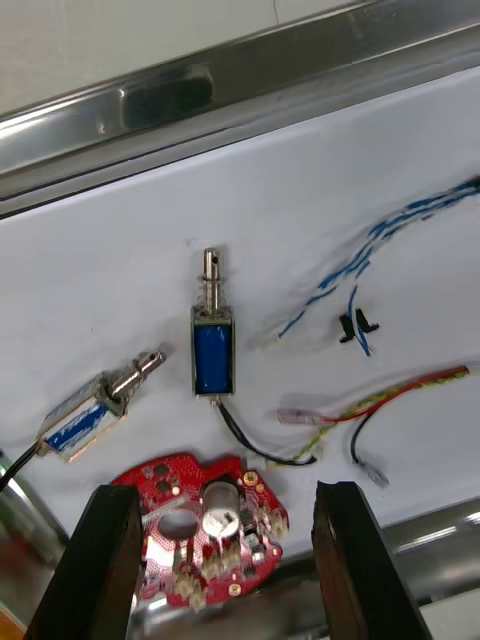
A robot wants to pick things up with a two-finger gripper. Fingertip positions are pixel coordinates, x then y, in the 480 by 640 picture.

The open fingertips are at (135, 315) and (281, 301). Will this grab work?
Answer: Yes

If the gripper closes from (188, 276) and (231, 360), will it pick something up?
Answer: No

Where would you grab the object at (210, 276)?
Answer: [[158, 323], [262, 318]]

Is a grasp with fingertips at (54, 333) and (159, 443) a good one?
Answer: Yes

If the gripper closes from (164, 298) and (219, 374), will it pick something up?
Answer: No

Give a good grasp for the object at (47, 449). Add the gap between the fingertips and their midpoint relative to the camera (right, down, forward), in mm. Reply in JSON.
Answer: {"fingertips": [[62, 366], [136, 428]], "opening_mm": 39, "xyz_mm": [-49, 33, 148]}

